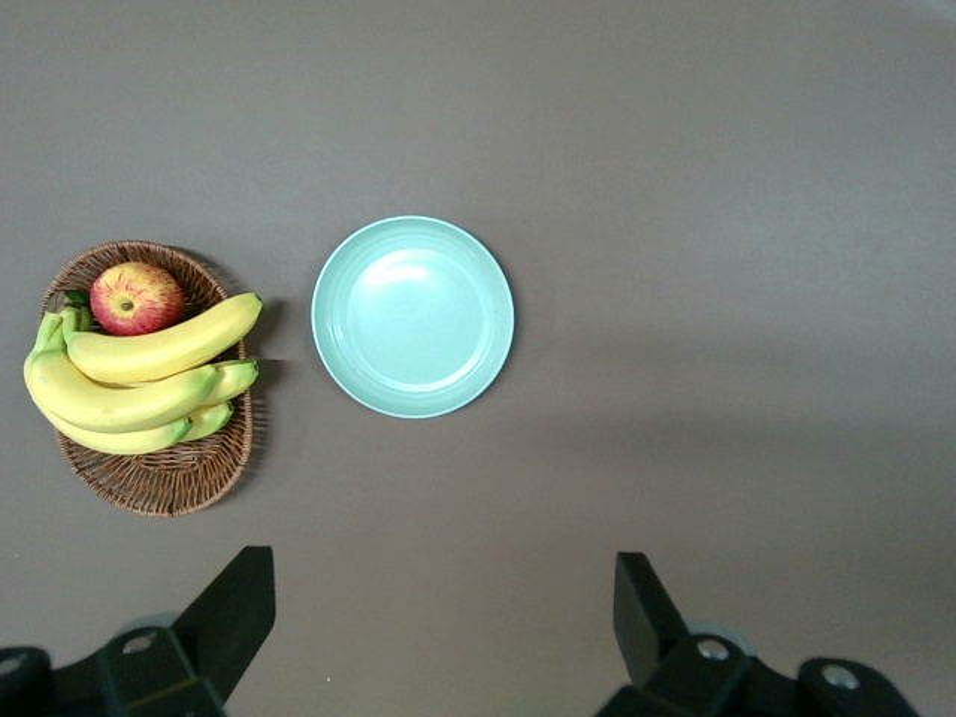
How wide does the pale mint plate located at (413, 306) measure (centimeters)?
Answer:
19.7 centimeters
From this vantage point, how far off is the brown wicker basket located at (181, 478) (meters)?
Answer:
0.608 meters
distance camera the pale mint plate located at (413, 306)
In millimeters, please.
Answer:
584 millimeters
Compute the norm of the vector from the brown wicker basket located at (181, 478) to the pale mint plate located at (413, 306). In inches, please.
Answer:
12.1 inches
